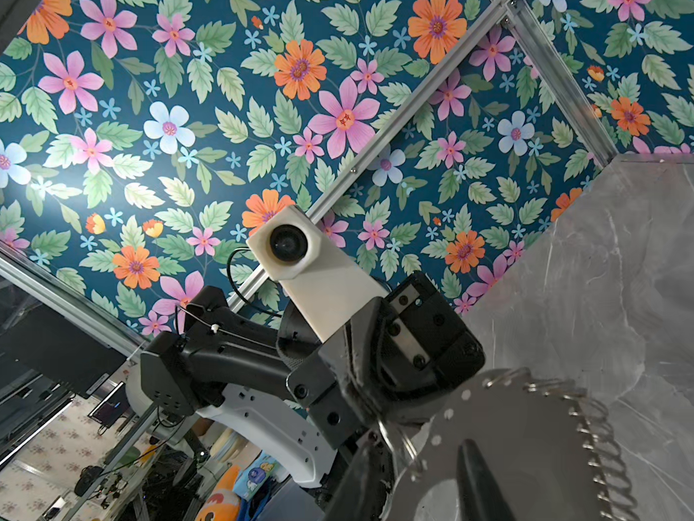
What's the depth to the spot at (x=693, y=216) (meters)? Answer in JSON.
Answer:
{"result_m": 0.394}
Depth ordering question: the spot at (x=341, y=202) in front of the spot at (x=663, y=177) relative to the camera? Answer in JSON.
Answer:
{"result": false}
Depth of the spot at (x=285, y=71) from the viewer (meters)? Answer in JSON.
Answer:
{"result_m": 0.698}
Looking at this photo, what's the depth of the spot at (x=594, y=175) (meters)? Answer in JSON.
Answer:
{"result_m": 0.708}
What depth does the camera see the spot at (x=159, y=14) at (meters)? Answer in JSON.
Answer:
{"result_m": 0.691}
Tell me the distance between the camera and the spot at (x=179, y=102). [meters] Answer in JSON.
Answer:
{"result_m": 0.726}
